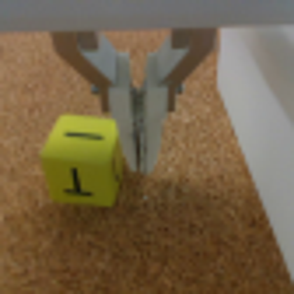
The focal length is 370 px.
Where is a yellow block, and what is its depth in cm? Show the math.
Pixel: (82, 155)
Edge pixels: (82, 117), (82, 201)
Span in the image = 201 - 117 = 84 px
Real span ≈ 4.3 cm
Depth = focal length × real span / span in the image = 370 × 4.3 / 84 = 18.9 cm
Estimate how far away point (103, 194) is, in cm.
18.7
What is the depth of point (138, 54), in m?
0.323
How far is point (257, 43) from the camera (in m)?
0.148
